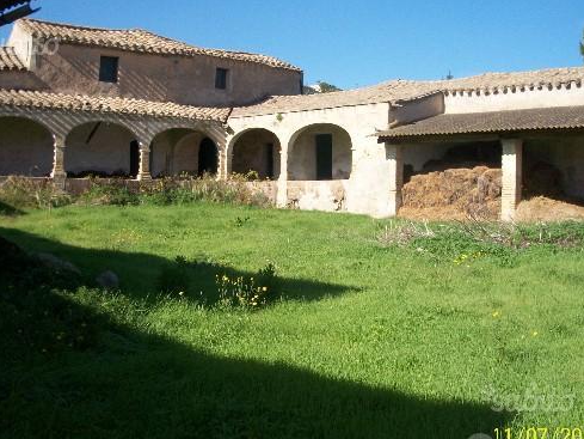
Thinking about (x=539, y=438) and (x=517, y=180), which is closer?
(x=539, y=438)

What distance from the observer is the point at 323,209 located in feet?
72.0

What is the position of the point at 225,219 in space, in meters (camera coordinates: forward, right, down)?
(17.87, -1.83, 0.00)

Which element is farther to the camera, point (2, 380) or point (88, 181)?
point (88, 181)

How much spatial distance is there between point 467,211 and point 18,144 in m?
14.8

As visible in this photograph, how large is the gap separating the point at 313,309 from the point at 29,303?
3.26m

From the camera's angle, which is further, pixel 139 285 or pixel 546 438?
pixel 139 285

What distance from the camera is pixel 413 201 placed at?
20.1 metres

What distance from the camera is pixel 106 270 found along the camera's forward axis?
9000mm

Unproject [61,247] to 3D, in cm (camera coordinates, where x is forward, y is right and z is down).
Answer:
(1195, -426, 51)

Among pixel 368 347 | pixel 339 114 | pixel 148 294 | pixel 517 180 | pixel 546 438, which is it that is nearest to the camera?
pixel 546 438

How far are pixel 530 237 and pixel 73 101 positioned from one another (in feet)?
50.0

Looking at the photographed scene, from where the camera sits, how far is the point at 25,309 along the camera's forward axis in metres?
6.33

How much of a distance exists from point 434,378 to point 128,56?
71.0ft

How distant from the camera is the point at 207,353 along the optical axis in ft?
19.6

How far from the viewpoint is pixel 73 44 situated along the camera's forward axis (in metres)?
23.1

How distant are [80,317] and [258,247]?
23.4 feet

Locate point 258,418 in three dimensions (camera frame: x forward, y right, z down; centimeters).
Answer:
(433, -22, 131)

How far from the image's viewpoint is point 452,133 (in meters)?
18.2

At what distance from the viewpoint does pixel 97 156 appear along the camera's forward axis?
23.8 meters

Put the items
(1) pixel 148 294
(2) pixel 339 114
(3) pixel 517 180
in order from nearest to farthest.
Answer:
(1) pixel 148 294 < (3) pixel 517 180 < (2) pixel 339 114

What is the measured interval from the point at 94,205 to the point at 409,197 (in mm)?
9569

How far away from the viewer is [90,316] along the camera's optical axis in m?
6.45
